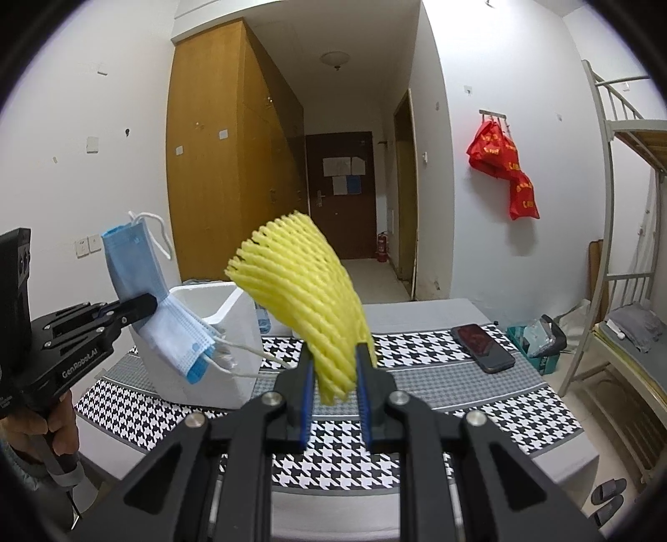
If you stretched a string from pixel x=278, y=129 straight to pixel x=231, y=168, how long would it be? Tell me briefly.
About 111 cm, straight-line.
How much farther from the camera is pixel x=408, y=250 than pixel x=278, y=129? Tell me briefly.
Around 75 cm deeper.
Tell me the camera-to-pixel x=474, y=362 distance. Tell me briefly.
Estimated at 42 cm.
